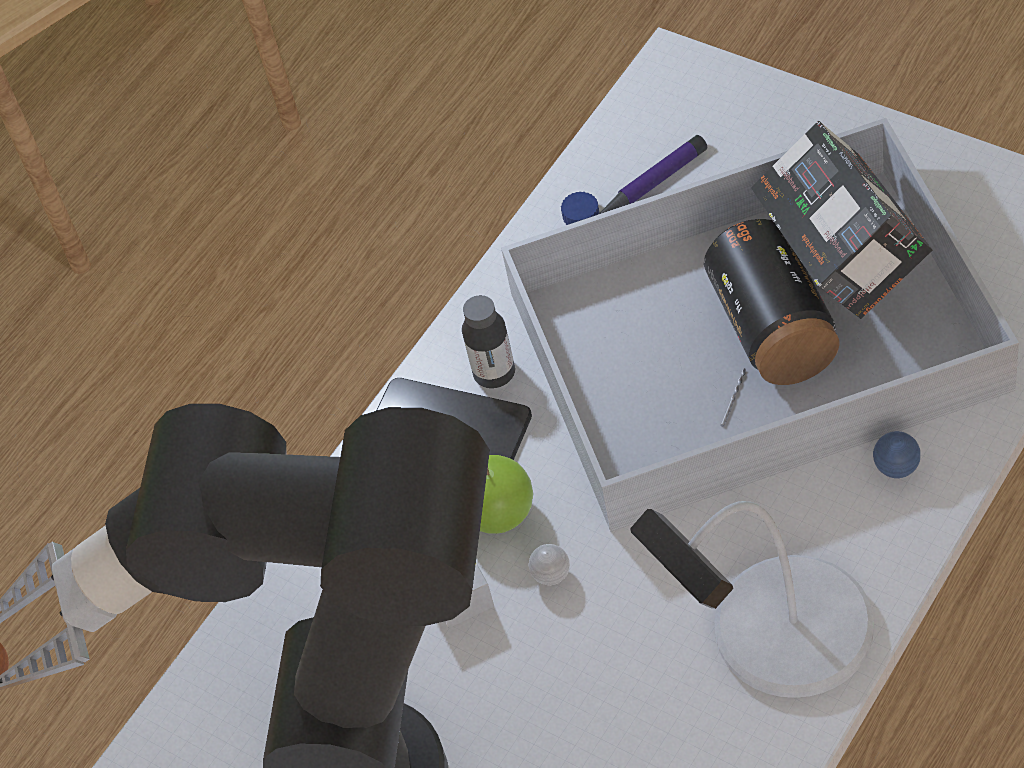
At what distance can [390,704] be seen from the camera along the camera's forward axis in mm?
1797

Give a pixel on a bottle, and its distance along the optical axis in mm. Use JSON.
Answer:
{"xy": [487, 343], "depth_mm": 2150}

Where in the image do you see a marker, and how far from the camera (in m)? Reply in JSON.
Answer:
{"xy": [658, 173], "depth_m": 2.315}

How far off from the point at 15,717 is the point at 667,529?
133.9 centimetres

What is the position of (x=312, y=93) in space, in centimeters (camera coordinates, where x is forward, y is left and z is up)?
(342.7, 29.9, 43.6)

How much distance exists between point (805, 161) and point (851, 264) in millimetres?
145

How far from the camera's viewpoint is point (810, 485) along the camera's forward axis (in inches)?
82.37

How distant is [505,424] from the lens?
216.9 cm

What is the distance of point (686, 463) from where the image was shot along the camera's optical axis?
2.04 meters

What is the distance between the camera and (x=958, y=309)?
2.18 metres

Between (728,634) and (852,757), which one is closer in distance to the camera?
(728,634)

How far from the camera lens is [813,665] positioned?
196.4 centimetres

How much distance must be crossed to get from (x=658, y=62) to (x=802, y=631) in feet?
2.35

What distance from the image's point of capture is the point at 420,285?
318.1 cm

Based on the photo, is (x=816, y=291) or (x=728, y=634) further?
(x=816, y=291)

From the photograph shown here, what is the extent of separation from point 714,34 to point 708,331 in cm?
127.1

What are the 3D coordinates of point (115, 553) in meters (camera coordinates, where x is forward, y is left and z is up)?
(1.758, 0.305, -0.130)

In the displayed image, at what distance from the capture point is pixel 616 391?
85.84 inches

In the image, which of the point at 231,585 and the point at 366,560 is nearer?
the point at 366,560
